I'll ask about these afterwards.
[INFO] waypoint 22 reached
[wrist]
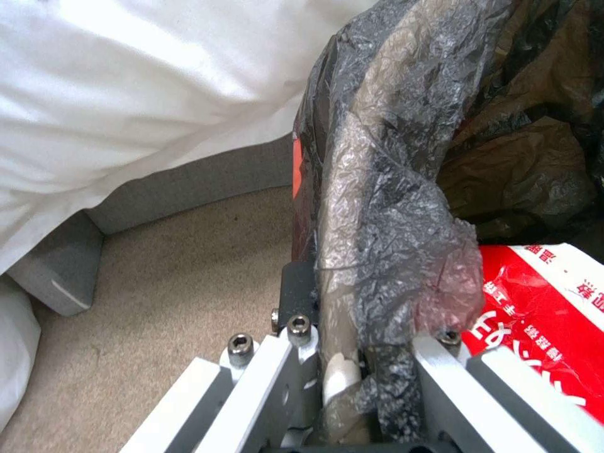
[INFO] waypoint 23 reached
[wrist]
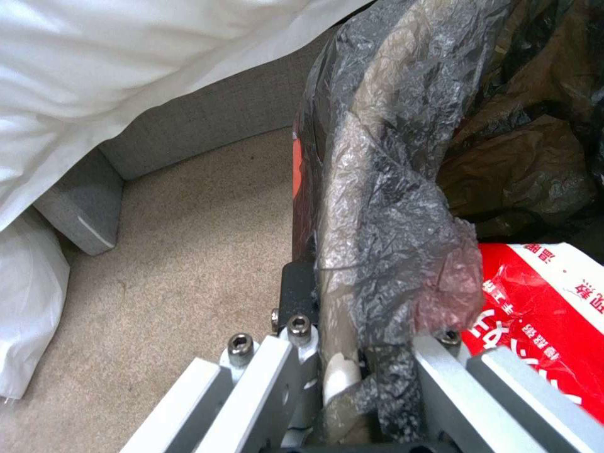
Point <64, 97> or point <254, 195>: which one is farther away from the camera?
Point <254, 195>.
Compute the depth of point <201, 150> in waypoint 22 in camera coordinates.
0.371 meters.
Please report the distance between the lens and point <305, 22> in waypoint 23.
0.321 meters.
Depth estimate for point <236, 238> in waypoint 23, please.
0.484 meters.
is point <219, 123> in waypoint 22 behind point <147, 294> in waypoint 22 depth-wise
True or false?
False.
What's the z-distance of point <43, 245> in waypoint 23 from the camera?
0.472 meters.
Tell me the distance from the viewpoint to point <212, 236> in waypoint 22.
0.544 meters.
